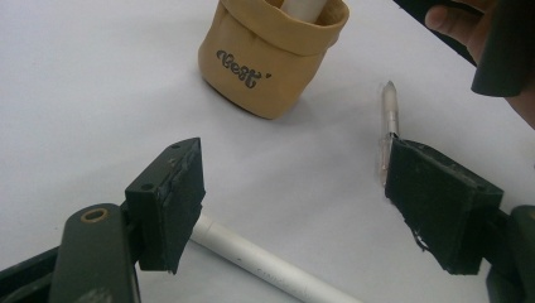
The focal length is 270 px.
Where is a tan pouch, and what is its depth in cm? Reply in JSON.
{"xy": [263, 49], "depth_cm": 15.8}
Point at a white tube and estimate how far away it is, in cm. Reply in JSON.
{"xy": [212, 236], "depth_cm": 13.1}
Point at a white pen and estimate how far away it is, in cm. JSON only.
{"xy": [390, 123], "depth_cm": 23.9}
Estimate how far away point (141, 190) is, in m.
0.064
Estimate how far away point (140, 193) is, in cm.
6.4
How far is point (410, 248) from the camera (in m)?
0.175
